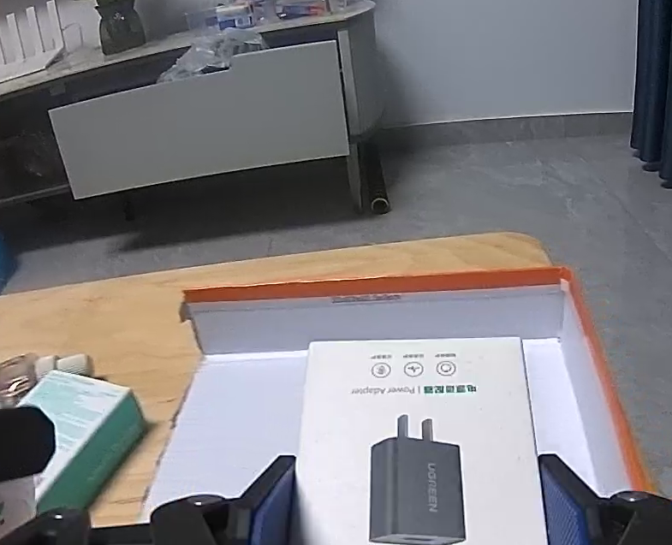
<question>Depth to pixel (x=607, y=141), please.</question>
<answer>It's about 62.7 inches away.</answer>
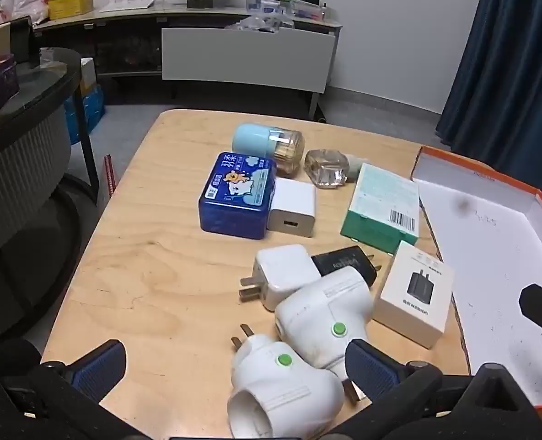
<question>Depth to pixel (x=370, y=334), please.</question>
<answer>It's about 9.0 inches away.</answer>
